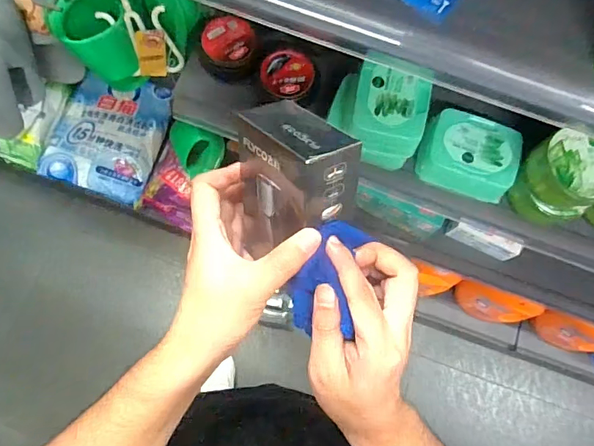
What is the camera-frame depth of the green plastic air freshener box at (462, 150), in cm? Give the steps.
Edges: (421, 139), (517, 171)
True size across the line of sight ≈ 13.9 cm
Size in pixels = √((517 − 421)² + (171 − 139)²) = 101 px
Focal length ≈ 440 px
Distance from the camera = focal length × true size / size in pixels = 440 × 13.9 / 101 = 60.6 cm
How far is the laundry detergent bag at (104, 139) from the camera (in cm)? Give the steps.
Edges: (148, 81), (107, 197)
True size across the line of sight ≈ 35.6 cm
Size in pixels = √((148 − 107)² + (197 − 81)²) = 123 px
Distance from the camera = focal length × true size / size in pixels = 440 × 35.6 / 123 = 127.3 cm
